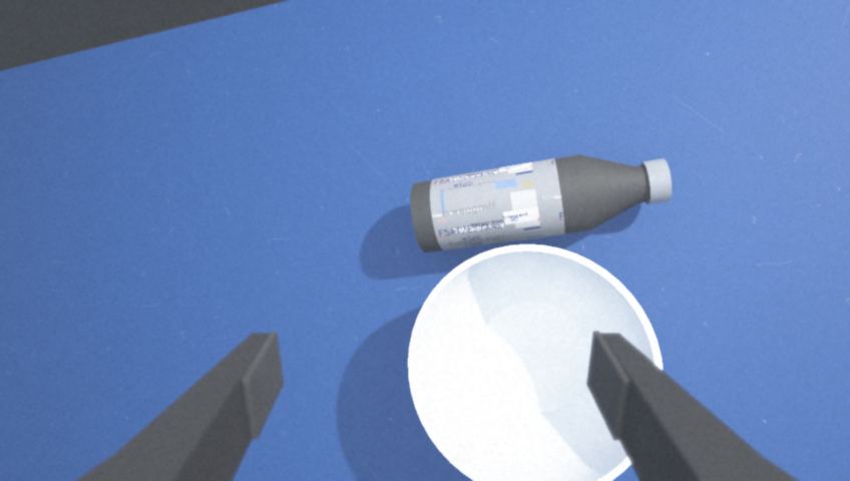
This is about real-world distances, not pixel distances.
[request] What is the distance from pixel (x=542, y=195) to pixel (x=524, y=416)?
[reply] ~16.3 cm
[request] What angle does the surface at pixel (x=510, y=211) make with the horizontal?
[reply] ~24°
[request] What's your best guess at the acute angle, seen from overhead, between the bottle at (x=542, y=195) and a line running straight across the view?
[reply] ~6°
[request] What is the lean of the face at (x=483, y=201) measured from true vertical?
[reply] ~87°
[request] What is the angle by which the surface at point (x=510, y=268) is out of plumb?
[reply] ~24°
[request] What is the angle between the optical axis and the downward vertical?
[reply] ~17°
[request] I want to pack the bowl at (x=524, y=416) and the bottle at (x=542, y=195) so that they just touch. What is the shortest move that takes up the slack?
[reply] ~1.7 cm
